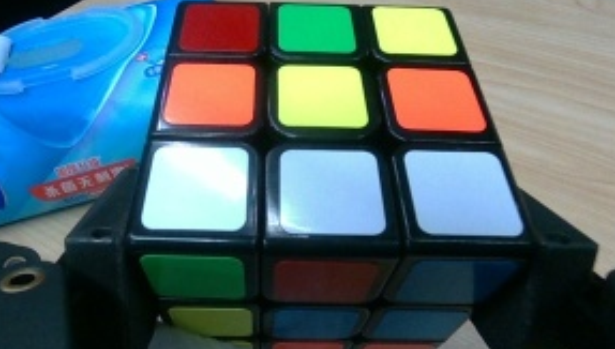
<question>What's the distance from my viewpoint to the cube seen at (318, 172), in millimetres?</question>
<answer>I'd estimate 73 mm.</answer>
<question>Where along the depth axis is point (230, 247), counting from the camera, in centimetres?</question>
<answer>Depth: 6.5 cm.</answer>
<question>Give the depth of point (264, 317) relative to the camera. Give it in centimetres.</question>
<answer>Point (264, 317) sits about 8.5 cm away.</answer>
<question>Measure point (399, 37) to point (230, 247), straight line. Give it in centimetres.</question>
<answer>Looks like 5.5 cm.</answer>
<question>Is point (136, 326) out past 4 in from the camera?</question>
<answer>No</answer>
